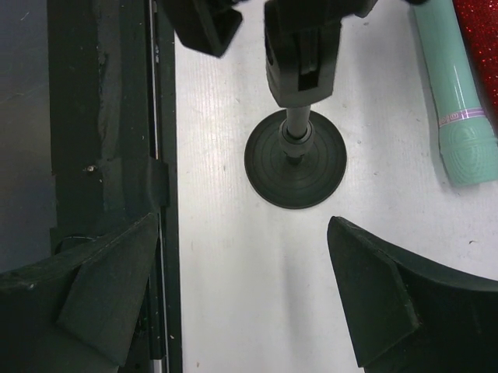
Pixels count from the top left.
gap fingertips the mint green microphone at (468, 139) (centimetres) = 25
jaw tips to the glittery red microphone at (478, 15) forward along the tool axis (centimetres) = 23
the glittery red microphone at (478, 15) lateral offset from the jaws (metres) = right by 0.22
